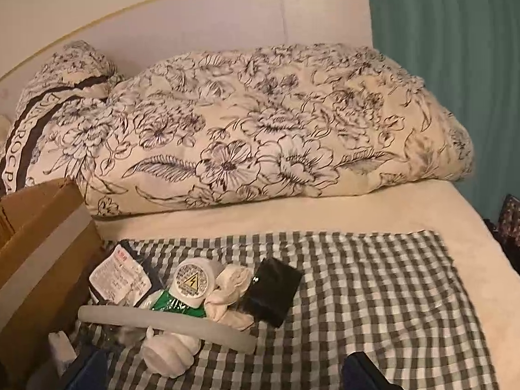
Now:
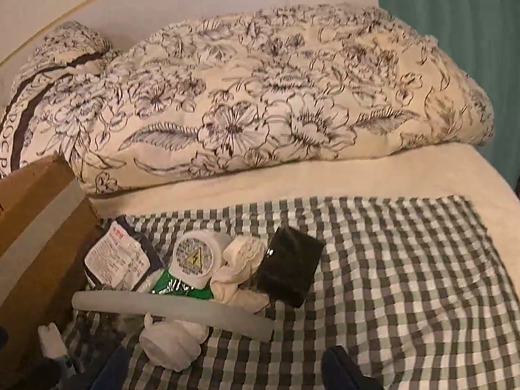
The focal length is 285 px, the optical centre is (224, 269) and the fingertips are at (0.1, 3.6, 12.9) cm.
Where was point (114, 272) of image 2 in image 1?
[117, 290]
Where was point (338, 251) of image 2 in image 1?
[315, 280]
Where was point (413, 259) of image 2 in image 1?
[381, 287]
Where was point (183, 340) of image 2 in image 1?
[179, 351]
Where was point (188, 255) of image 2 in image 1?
[187, 278]
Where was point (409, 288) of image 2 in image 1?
[376, 312]
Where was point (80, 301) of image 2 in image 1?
[85, 313]
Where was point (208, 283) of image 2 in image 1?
[202, 303]
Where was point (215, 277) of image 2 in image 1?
[208, 299]
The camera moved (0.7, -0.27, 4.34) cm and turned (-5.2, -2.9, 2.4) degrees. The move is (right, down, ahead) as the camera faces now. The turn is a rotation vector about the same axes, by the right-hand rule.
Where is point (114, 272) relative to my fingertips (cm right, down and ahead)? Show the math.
In image 1: (117, 290)
Lens distortion: small
Corrected for the turn = (117, 290) rotated by (5.2, 2.9, -2.4) degrees = (134, 268)
Shift in x = 134 − 114 = 20 px
Pixels from centre = 134 − 224 = -90 px
Depth = (focal length × move right − pixels from centre × move ahead) / shift = (285 × 0.7 − (-90) × 4.34) / 20 = (199.5 − (-390.6)) / 20 = 590.1 / 20 = 29.5 cm
Right of the camera ≈ -12.1 cm
Down from the camera ≈ 0.3 cm
From the fingertips = (right, down, depth) − fingertips = (-12.1, 0.3, 29.5) − (0.1, 3.6, 12.9) = (-12.2, -3.3, 16.6) cm
Would closing now pinch that exact spot? no
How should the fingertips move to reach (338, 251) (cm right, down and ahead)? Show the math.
In image 1: (315, 280)
Lens distortion: small
Corrected for the turn = (315, 280) rotated by (5.2, 2.9, -2.4) degrees = (331, 250)
Shift in x = 331 − 338 = -7 px, too small to triangulate
Depth ≈ 26.9 cm
Right of the camera ≈ 11.4 cm
Down from the camera ≈ -1.8 cm
From the fingertips = (right, down, depth) − fingertips = (11.4, -1.8, 26.9) − (0.1, 3.6, 12.9) = (11.3, -5.4, 14.0) cm
Would closing now pinch that exact spot? no
